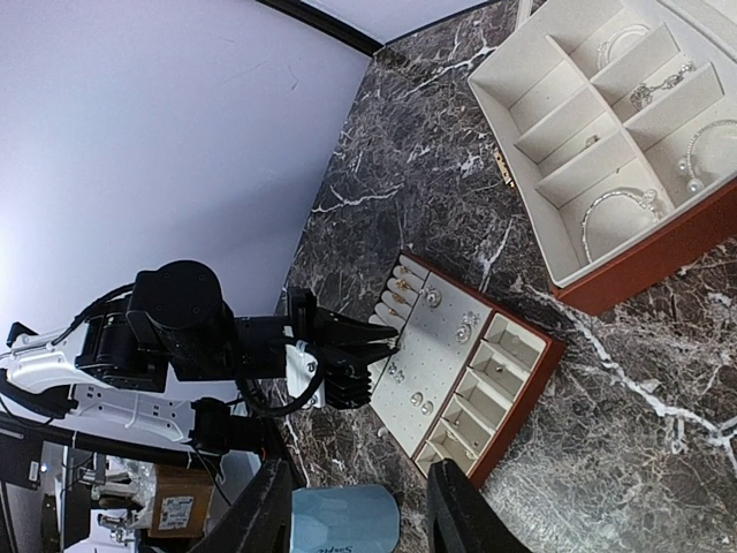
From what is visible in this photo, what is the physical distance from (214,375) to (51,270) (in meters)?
0.541

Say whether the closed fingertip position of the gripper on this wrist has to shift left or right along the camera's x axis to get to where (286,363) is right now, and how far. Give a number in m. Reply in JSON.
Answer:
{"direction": "left", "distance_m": 0.060}

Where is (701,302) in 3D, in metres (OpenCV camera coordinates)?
(0.204, 0.015, 0.172)

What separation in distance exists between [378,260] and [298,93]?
0.435 metres

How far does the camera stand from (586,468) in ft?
0.680

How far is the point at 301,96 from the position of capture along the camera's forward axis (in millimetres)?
722

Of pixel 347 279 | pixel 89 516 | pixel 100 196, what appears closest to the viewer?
pixel 347 279

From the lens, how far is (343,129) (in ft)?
2.358

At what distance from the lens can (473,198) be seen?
371 millimetres

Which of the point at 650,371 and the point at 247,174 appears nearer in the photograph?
the point at 650,371

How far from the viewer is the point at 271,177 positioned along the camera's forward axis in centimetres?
73.9

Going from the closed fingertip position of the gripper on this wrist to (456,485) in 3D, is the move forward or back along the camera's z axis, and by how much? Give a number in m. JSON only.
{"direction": "back", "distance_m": 0.017}

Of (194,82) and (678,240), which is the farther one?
(194,82)

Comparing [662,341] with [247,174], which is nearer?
[662,341]

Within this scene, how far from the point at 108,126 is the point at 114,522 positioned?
3.773 meters

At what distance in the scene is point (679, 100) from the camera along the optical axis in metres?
0.176

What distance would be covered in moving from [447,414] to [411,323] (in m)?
0.097

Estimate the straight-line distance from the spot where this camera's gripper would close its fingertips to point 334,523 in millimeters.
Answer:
265

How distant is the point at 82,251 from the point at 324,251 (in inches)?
18.09

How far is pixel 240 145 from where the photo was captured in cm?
69.8

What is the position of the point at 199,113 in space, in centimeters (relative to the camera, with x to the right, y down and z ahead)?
(-29.2, -30.4, 64.9)

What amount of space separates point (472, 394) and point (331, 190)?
480mm

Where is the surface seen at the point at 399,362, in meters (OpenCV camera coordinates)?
(0.040, 0.081, 0.369)

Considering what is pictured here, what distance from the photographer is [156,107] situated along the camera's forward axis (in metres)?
0.610

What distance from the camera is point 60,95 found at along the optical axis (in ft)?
1.709

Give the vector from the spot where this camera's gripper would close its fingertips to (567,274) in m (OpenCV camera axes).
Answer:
(0.129, -0.054, 0.126)

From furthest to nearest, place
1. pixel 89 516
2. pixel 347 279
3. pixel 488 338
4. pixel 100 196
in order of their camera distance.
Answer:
pixel 89 516 → pixel 100 196 → pixel 347 279 → pixel 488 338
